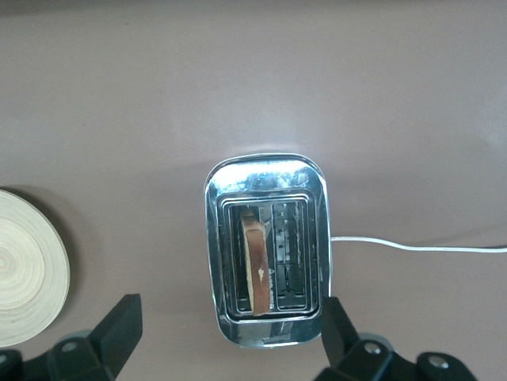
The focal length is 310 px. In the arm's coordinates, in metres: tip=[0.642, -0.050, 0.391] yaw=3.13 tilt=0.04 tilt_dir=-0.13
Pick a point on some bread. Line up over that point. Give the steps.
Bread: pixel (254, 230)
Spot straight below the gripper: (251, 224)
Offset right in the image ~ 0.005 m
Offset up in the image ~ -0.004 m
Image right, in the arm's axes = (cos(yaw), sin(yaw)) = (cos(3.13), sin(3.13)) = (-1.000, 0.012)
Image up, in the arm's axes = (-sin(yaw), cos(yaw)) = (-0.012, -1.000)
Move = offset right * image right + offset up * image up = 0.005 * (-1.000, 0.012) + (-0.004) * (-0.012, -1.000) = (-0.005, 0.004) m
New position = tip + move = (0.642, -0.050) + (-0.005, 0.004) = (0.637, -0.046) m
Distance to move = sqrt((-0.005)**2 + 0.004**2) = 0.006 m
Lined up before moving (within 0.02 m)? 0.006 < 0.02, so yes
